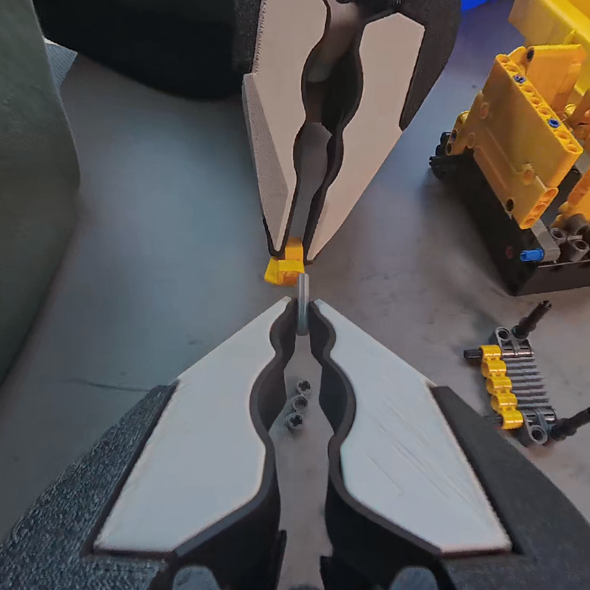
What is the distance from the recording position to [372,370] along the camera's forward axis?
98mm

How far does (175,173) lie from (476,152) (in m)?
0.17

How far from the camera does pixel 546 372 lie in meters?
0.19

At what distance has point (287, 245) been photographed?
174mm

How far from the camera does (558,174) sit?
0.18 meters

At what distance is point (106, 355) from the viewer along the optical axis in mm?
190

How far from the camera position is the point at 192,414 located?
8.6cm

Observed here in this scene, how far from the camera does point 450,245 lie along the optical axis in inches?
9.38

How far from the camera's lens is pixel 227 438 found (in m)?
0.08

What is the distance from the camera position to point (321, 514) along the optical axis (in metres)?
0.15

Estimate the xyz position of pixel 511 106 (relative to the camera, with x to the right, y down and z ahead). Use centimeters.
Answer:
(9.8, -8.2, 20.0)

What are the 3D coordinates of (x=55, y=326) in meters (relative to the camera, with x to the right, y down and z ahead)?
(-0.108, 0.016, 0.197)

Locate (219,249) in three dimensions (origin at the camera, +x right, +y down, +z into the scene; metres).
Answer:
(-0.038, -0.022, 0.229)

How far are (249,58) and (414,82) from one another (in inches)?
2.59
